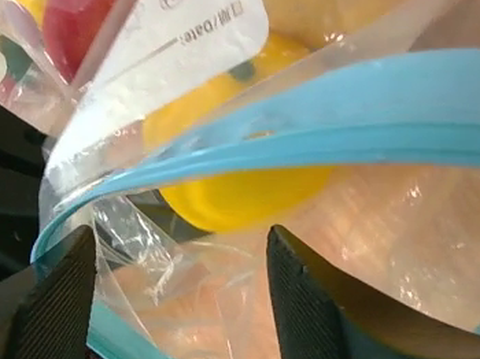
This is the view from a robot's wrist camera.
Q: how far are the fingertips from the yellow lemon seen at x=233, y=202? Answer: 3.7 centimeters
